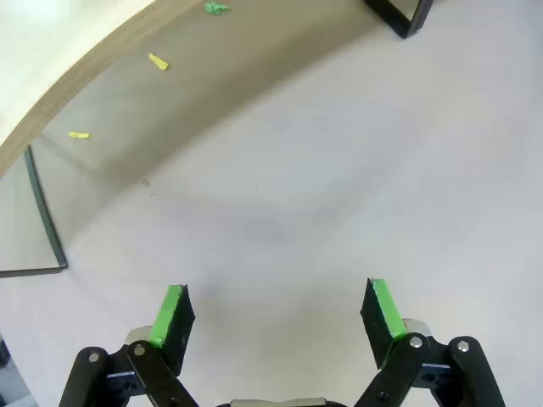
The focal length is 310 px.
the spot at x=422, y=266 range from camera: 221 mm
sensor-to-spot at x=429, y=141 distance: 228 mm
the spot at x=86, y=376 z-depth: 74 mm
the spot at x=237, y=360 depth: 234 mm
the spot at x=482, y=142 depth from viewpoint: 221 mm
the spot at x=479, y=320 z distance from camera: 210 mm
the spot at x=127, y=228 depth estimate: 256 mm
